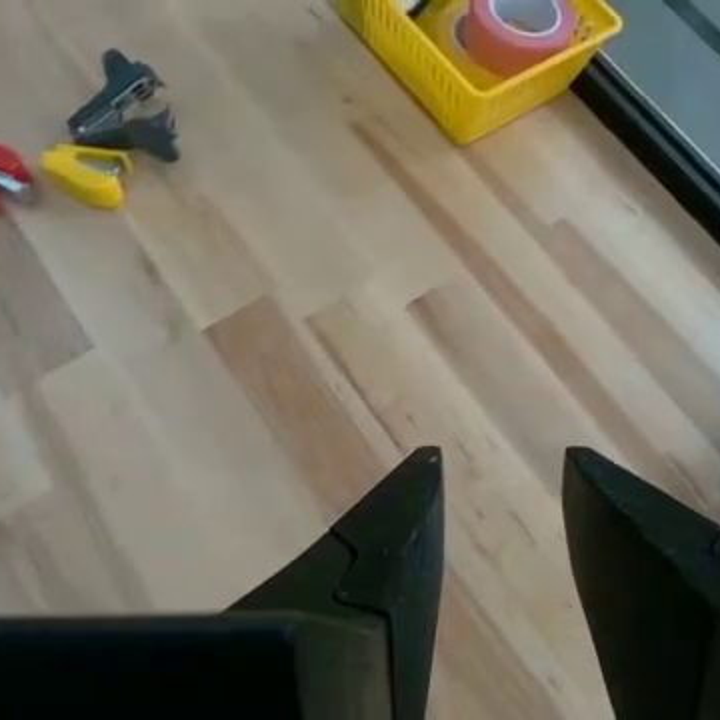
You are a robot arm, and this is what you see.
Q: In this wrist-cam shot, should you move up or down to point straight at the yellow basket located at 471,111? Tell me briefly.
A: Up, in the image.
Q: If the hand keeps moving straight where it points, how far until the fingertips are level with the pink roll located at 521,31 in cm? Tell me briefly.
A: 30.8 cm forward.
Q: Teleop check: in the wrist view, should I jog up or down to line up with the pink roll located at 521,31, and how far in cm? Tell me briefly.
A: Around 10.3 cm up, I think.
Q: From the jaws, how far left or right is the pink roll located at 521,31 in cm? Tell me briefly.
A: 2.8 cm to the right, roughly.
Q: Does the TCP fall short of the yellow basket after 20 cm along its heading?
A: yes
